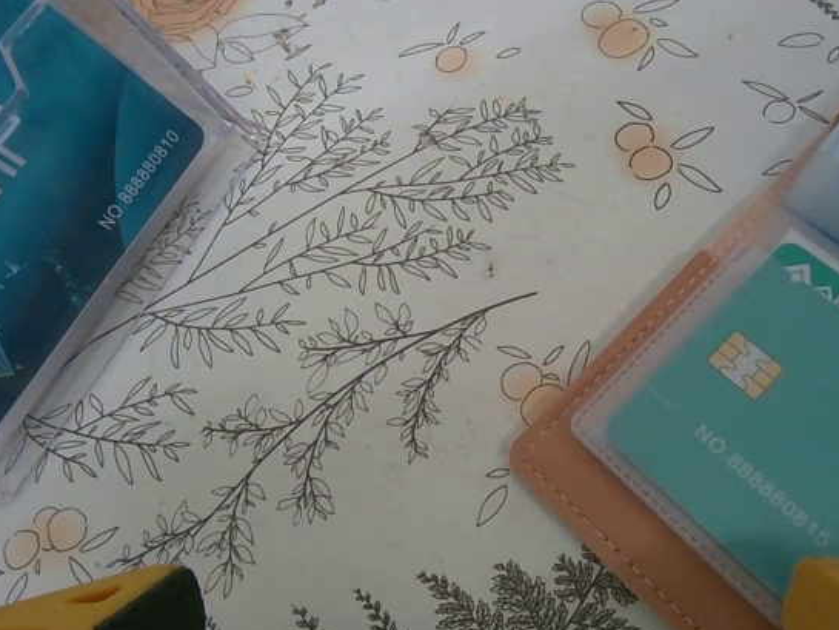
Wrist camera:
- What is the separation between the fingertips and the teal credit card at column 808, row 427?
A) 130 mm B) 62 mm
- B)
